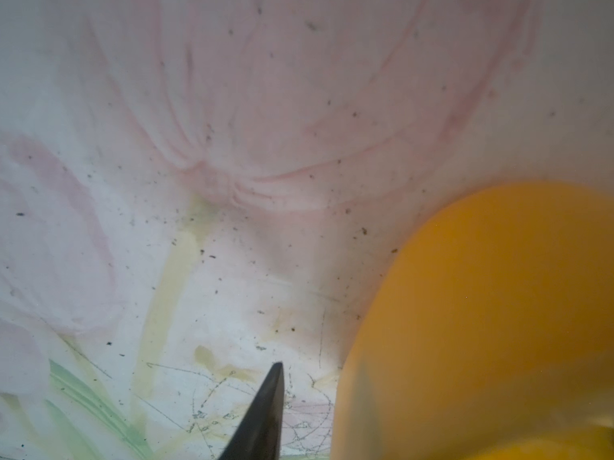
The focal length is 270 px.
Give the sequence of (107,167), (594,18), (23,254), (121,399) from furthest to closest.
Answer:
1. (121,399)
2. (23,254)
3. (107,167)
4. (594,18)

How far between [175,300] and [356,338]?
0.278 ft

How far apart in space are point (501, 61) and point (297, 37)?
0.05 m

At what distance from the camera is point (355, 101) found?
2.98 inches

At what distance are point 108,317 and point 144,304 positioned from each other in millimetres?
25

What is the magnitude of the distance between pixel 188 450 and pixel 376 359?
0.696 ft

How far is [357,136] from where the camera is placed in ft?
0.26

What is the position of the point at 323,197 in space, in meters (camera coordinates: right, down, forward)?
(0.006, -0.010, 0.092)

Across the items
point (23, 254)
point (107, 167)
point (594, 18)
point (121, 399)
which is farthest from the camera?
point (121, 399)

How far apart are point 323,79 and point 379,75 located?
1.5 cm

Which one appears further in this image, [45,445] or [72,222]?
[45,445]

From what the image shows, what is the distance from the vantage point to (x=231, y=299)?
0.12 meters

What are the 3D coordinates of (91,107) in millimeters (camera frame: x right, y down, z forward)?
(-66, -35, 87)

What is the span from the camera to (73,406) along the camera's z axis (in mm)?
200

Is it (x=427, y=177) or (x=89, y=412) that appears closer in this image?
(x=427, y=177)

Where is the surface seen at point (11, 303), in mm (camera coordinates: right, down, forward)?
(-146, 34, 145)

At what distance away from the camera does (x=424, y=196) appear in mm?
87

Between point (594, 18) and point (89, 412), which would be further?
point (89, 412)

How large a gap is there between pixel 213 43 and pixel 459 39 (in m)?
0.06

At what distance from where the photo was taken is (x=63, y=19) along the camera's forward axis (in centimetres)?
7.6

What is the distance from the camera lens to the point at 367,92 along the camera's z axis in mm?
74

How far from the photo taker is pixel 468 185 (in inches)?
3.28

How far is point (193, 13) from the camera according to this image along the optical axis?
0.232ft
